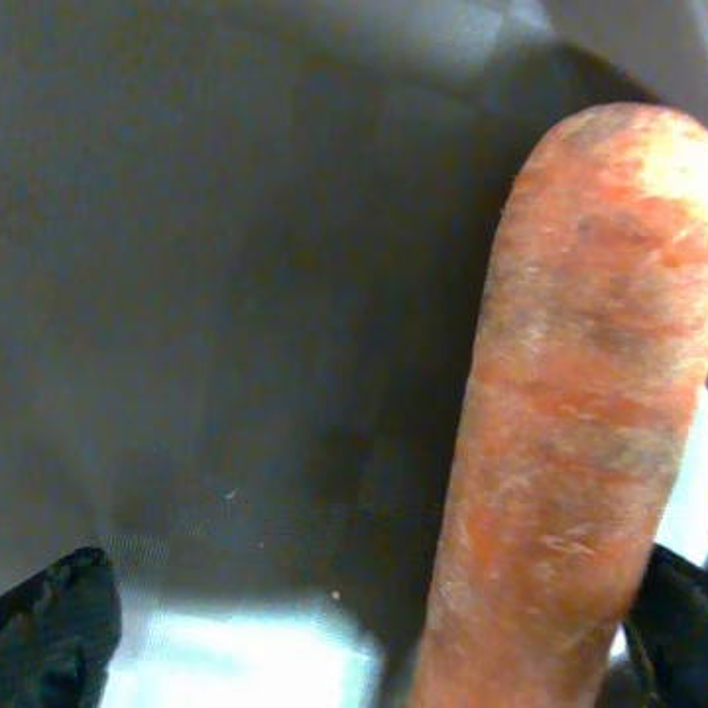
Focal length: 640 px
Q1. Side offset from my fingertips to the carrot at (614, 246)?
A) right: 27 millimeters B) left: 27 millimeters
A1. A)

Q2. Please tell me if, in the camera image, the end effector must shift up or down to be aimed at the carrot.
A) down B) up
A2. B)

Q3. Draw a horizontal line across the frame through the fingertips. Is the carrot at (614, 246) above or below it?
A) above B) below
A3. A)

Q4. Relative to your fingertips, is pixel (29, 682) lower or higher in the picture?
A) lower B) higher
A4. A)

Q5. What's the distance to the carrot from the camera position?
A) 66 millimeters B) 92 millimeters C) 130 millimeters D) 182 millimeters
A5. A)

